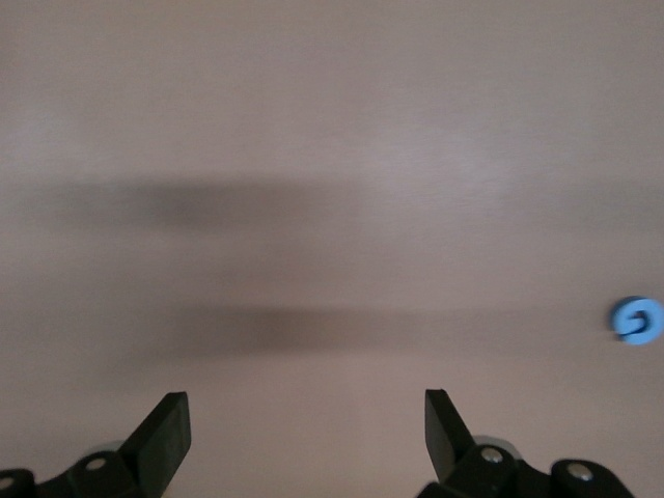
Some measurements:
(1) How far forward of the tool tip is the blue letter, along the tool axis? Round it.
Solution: 10cm
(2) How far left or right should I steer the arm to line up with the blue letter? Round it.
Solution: Right 22cm
